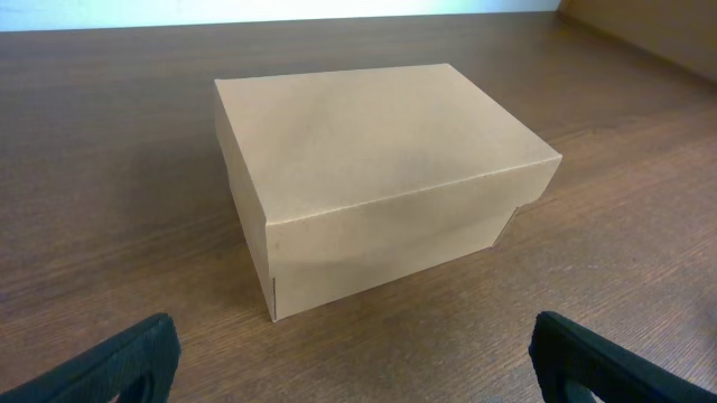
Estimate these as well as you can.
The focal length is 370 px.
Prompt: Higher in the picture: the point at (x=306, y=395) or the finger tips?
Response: the finger tips

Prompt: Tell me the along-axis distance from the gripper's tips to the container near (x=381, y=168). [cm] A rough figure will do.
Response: 12 cm

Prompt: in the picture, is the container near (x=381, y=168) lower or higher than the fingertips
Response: higher

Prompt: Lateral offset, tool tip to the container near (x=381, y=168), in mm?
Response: 13 mm to the right

